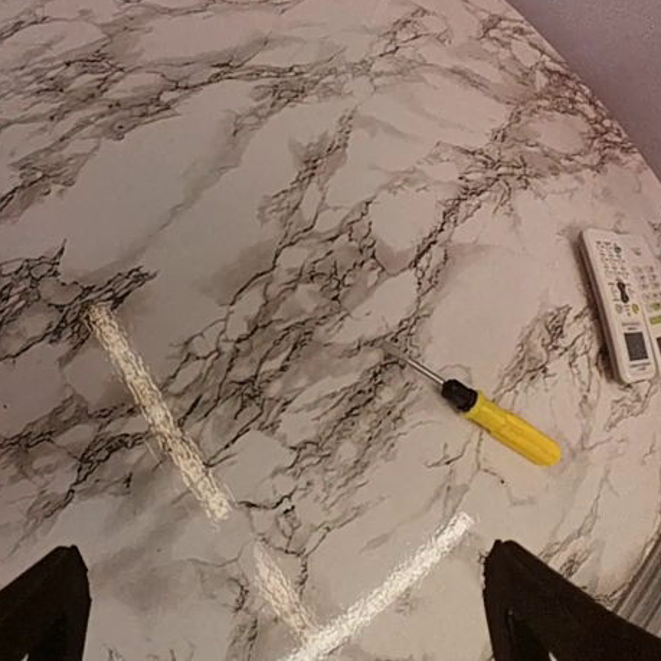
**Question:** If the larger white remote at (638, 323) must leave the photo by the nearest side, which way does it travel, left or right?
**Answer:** right

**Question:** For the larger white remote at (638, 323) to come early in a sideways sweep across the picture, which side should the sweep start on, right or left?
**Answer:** right

